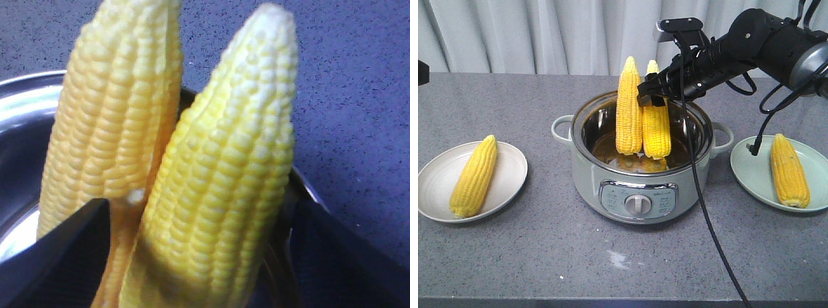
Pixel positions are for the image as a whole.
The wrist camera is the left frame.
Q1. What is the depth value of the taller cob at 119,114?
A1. 0.111 m

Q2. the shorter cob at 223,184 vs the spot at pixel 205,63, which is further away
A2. The spot at pixel 205,63

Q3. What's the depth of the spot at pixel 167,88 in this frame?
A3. 0.113 m

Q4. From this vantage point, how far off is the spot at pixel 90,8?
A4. 0.346 m

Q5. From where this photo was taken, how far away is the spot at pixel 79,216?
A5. 0.102 m

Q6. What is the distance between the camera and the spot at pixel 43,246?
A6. 0.087 m

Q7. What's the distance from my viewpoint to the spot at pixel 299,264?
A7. 0.119 m

